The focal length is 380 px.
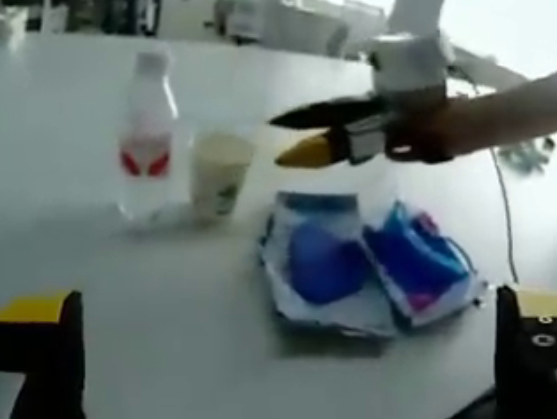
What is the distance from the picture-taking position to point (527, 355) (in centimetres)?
7.2

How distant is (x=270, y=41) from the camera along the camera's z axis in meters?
2.642

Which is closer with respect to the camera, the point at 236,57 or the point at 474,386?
the point at 474,386

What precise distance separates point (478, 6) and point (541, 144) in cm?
188.2

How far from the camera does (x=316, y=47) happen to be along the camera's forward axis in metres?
2.099

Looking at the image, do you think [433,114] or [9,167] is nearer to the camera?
[433,114]

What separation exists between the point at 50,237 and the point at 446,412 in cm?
38.8

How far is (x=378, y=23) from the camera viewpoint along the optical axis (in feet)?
7.733

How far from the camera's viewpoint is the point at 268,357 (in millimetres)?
285

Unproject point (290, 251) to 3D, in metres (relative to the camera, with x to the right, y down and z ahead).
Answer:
(0.012, 0.043, 0.387)

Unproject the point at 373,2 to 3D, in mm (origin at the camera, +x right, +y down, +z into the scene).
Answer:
(950, -1988, 3202)

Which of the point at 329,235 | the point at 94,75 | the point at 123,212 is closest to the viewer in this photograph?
the point at 123,212

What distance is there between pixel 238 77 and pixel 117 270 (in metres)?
0.678

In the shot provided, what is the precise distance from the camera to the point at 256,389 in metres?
0.258

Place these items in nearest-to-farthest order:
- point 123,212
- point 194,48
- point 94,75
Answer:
point 123,212, point 94,75, point 194,48

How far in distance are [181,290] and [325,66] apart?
106.7 cm

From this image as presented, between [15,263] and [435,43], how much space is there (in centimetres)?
44.1

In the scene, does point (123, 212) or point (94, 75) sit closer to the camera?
point (123, 212)

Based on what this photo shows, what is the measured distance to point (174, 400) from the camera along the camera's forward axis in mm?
235

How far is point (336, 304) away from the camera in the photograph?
1.120ft

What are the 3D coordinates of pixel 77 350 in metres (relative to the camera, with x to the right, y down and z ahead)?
(-0.050, 0.038, 0.082)

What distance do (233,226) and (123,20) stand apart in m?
2.742

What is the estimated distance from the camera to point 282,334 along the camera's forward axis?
1.011ft
